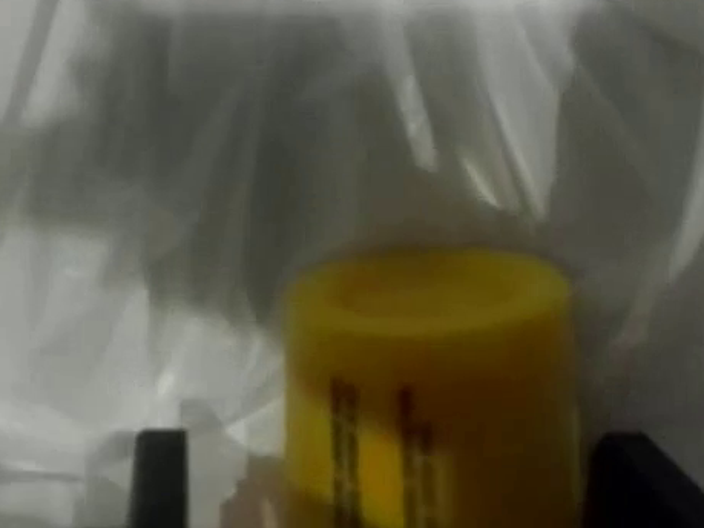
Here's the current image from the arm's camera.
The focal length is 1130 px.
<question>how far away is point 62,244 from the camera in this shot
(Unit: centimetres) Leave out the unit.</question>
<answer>16.9</answer>
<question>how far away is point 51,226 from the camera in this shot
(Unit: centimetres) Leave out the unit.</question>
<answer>16.8</answer>
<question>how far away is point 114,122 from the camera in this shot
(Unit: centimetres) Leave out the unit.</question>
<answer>16.1</answer>
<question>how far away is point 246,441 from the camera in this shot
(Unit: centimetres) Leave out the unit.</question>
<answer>17.6</answer>
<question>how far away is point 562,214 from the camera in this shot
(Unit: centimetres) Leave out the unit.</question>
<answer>16.0</answer>
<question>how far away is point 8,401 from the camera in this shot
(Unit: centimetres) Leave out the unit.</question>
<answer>17.8</answer>
